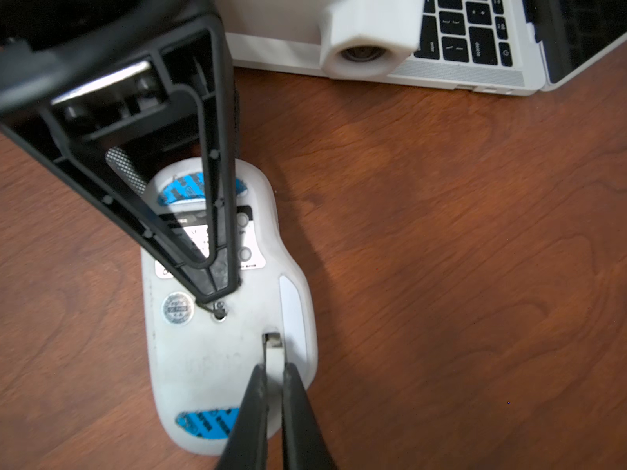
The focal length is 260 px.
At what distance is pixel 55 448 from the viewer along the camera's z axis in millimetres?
102

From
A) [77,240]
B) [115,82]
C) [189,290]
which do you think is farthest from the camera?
[77,240]

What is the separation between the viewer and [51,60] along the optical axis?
0.058m

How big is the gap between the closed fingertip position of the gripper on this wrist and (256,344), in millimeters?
15

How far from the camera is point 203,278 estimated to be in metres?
0.089

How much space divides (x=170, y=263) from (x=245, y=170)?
4.2cm

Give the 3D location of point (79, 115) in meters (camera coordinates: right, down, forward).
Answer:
(-0.065, -0.031, 0.065)

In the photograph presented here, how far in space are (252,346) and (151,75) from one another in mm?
88

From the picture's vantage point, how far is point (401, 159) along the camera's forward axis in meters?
0.164

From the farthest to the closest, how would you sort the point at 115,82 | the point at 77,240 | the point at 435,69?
the point at 435,69 → the point at 77,240 → the point at 115,82

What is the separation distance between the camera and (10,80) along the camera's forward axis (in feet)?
0.186

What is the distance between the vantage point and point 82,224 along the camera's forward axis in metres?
0.121

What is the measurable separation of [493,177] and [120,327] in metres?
0.221

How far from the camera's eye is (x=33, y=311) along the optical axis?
0.109m

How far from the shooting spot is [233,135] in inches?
3.28

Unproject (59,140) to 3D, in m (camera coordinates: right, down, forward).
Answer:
(-0.071, -0.025, 0.064)

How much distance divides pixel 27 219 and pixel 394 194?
19.7cm

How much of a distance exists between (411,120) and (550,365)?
144 millimetres

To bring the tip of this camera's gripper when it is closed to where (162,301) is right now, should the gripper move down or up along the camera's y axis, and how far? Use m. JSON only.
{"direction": "up", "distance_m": 0.026}

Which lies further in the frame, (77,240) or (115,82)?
(77,240)

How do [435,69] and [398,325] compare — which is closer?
[398,325]

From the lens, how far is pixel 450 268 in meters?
0.156

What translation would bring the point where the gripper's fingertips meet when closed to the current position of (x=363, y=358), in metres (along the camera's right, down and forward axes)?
(0.036, 0.008, 0.042)

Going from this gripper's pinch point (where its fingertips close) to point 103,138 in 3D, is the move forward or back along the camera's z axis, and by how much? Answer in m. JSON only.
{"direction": "back", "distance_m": 0.022}

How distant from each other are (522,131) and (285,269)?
0.181 metres

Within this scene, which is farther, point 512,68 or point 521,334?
point 512,68

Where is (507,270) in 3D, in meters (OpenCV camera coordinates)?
(0.106, 0.019, 0.163)
